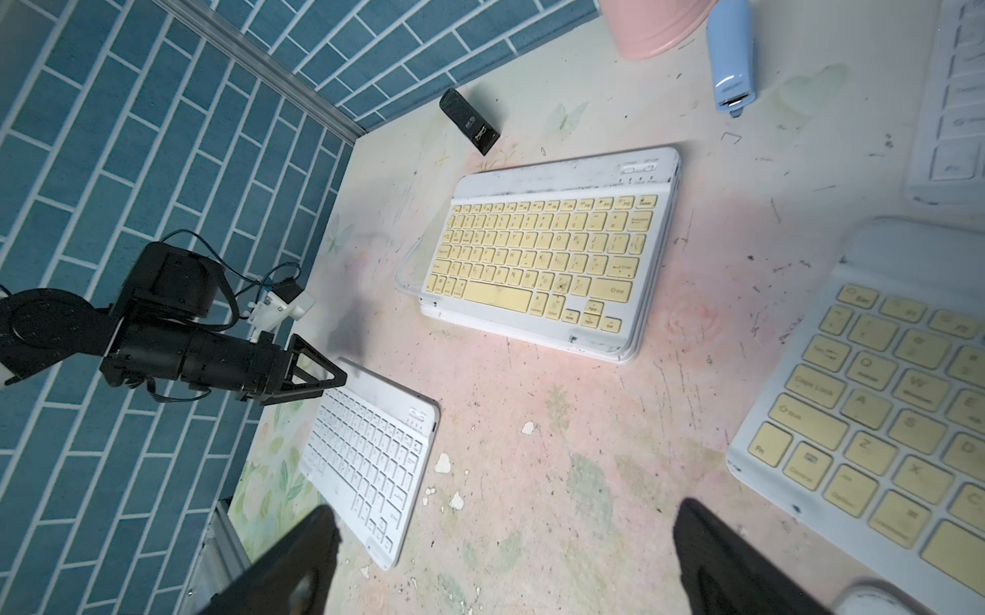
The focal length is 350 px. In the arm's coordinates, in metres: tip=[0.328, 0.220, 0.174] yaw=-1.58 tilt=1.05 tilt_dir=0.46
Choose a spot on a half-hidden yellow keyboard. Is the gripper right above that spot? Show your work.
Half-hidden yellow keyboard: pixel (879, 400)
Going straight down, the gripper lands at: (662, 499)
Gap right in the picture ≈ 0.108 m
Gap up in the picture ≈ 0.043 m
Picture right, in the arm's axes = (cos(yaw), sin(yaw)) = (cos(-1.58), sin(-1.58)) = (-0.009, -1.000)
Picture up, in the arm's axes = (-sin(yaw), cos(yaw)) = (1.000, -0.009)
Move = gap right × picture right + gap up × picture up = 0.108 × (-0.009, -1.000) + 0.043 × (1.000, -0.009) = (0.042, -0.108) m
New position = tip + move = (0.328, 0.220) + (0.042, -0.108) = (0.370, 0.112) m
Distance to move = √(0.042² + (-0.108)²) = 0.116 m
Lined up (within 0.02 m)? 0.116 ≥ 0.02, so no
